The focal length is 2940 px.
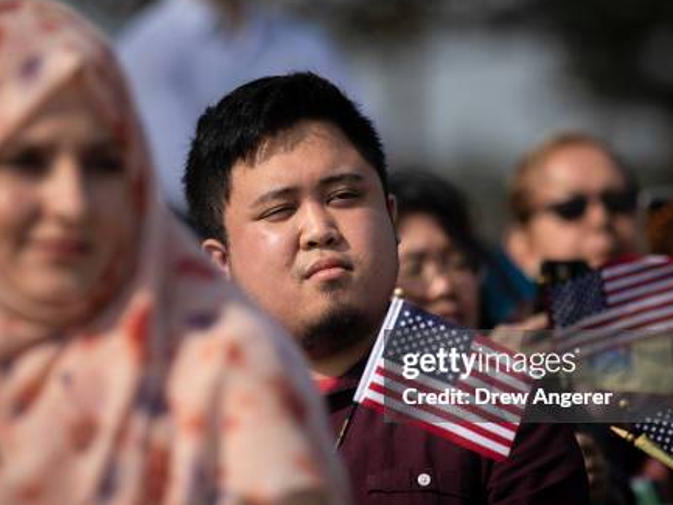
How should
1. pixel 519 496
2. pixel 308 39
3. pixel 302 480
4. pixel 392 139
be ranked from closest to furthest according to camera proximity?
pixel 302 480, pixel 519 496, pixel 308 39, pixel 392 139

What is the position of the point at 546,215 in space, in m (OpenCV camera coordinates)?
(0.79, -0.14, 11.15)

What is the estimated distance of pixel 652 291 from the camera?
821cm

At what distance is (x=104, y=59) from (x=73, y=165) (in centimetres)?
18

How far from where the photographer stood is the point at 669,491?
32.9 ft

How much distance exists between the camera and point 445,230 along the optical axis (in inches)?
376

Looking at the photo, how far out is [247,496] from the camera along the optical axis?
4.26 metres

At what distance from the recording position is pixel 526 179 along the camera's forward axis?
11700 millimetres

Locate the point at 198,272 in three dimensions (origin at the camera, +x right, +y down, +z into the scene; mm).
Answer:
(-217, 32, 4615)

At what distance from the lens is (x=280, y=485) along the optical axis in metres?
4.25

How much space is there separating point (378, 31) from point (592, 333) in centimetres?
2669

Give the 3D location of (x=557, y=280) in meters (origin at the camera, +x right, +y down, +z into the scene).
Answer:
(0.63, 0.08, 8.40)

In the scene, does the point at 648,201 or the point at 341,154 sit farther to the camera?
the point at 648,201

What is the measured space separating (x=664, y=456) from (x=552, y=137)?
514 cm

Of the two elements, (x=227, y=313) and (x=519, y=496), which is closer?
(x=227, y=313)

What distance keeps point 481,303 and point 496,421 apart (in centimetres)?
431

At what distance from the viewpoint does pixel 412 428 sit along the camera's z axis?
6.49 metres

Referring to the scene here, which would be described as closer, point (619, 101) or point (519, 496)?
point (519, 496)

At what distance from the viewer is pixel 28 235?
4.42m

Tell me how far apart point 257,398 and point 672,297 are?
13.1ft

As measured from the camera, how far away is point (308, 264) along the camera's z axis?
6437 millimetres

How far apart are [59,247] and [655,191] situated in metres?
7.13

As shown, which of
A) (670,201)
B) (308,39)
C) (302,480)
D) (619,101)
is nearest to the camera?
(302,480)
